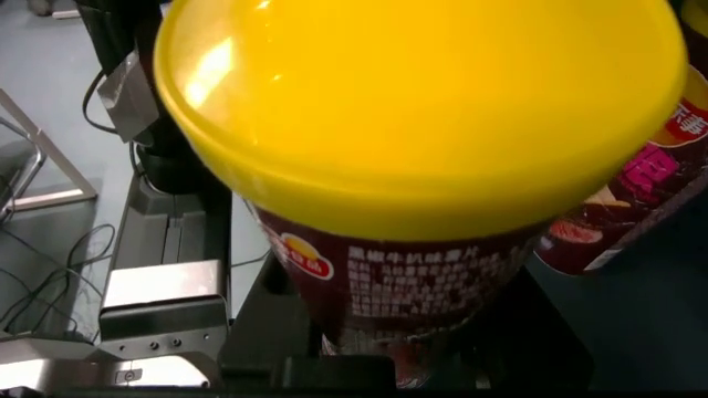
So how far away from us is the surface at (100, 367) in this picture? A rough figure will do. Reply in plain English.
The camera's distance to the surface at (100, 367) comes out to 386 mm.

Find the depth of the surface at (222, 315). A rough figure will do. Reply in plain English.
The depth of the surface at (222, 315) is 453 mm.

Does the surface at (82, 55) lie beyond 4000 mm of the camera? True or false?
False.

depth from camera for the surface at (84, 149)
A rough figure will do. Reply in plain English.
The camera sees the surface at (84, 149) at a depth of 1836 mm.

